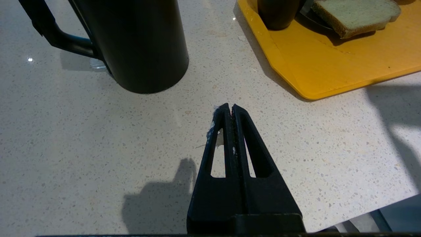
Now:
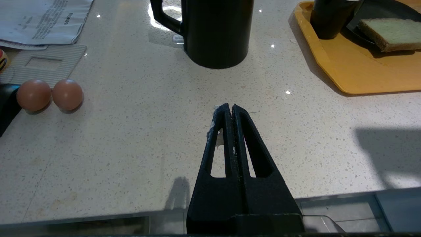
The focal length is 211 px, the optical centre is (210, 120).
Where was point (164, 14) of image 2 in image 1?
[66, 35]
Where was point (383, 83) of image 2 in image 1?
[347, 76]
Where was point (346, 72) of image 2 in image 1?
[305, 70]
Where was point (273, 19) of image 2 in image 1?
[216, 11]
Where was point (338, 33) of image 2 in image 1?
[293, 20]
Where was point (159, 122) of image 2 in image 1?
[87, 184]
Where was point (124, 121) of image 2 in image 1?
[41, 191]
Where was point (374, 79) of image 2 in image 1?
[337, 73]
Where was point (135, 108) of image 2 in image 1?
[53, 169]
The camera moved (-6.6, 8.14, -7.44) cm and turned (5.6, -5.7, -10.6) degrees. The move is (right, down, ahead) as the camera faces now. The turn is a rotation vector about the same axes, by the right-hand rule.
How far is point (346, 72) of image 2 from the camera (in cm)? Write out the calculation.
Same point in image 1: (305, 70)
Lens distortion: small
Corrected for the turn = (305, 70) rotated by (-5.6, 5.7, 10.6) degrees = (336, 110)
Disparity in y = 110 − 72 = 38 px
Pixels from centre = 110 − 120 = -10 px
Depth = (focal length × move down − pixels from centre × move ahead) / disparity = (211 × 8.14 − (-10) × (-7.44)) / 38 = (1717.54 − 74.4) / 38 = 1643.14 / 38 = 43.2 cm
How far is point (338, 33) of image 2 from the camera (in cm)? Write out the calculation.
Same point in image 1: (293, 20)
Lens distortion: small
Corrected for the turn = (293, 20) rotated by (-5.6, 5.7, 10.6) degrees = (330, 59)
Disparity in y = 59 − 33 = 26 px
Pixels from centre = 59 − 120 = -61 px
Depth = (focal length × move down − pixels from centre × move ahead) / disparity = (211 × 8.14 − (-61) × (-7.44)) / 26 = (1717.54 − 453.84) / 26 = 1263.7 / 26 = 48.6 cm
